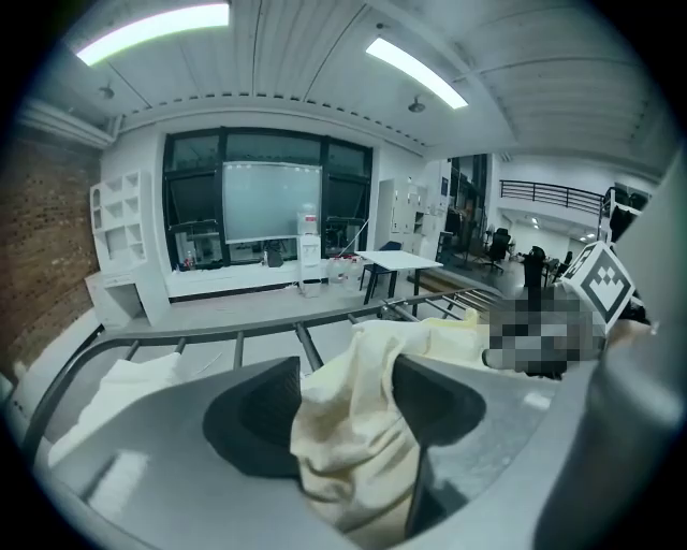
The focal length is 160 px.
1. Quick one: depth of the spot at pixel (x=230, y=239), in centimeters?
218.7 centimeters
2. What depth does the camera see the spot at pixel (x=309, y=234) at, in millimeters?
2216 millimeters
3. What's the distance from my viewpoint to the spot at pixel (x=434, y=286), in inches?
108.0 inches
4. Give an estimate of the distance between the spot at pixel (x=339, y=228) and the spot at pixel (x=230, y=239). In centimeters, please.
188.9 centimeters
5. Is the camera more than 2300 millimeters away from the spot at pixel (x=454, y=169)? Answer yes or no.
yes
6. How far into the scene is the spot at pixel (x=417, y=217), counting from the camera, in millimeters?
2803 millimeters
